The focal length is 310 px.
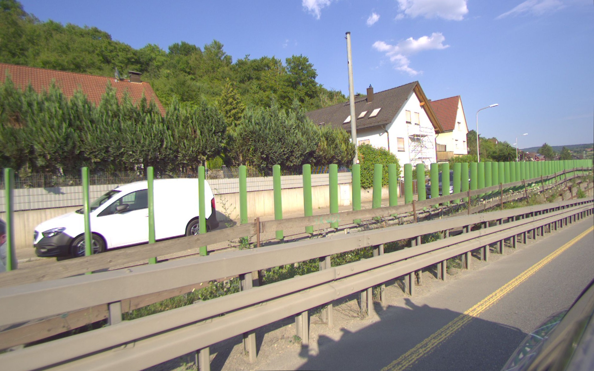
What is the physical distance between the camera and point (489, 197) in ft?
36.6

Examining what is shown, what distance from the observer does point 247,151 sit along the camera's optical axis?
14057 mm

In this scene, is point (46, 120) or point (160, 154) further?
point (160, 154)

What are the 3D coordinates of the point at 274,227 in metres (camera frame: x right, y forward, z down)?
(-0.65, 10.90, 1.57)

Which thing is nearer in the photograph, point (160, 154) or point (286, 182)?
point (160, 154)

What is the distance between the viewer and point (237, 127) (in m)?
14.3

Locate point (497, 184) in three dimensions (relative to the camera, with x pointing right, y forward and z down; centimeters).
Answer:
(651, 980, 7)

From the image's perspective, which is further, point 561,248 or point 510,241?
point 510,241

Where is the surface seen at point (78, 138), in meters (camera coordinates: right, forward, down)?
(-6.82, 9.76, -1.32)

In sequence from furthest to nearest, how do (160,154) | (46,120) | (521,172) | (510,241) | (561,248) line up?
(521,172) → (160,154) → (46,120) → (510,241) → (561,248)

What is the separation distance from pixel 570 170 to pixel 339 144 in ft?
48.1

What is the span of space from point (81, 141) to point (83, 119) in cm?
80

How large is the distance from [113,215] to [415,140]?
29676 millimetres

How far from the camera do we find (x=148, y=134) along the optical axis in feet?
34.0

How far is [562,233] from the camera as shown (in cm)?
957

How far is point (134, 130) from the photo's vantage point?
33.2 feet

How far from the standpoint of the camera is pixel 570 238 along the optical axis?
8.54 m

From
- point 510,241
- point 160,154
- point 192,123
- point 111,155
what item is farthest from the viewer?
point 192,123

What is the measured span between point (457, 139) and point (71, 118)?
47633 millimetres

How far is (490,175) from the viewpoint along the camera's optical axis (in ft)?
36.0

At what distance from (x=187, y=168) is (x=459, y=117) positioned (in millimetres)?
45666

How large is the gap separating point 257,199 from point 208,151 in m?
3.27

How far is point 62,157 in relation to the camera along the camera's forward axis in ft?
31.9
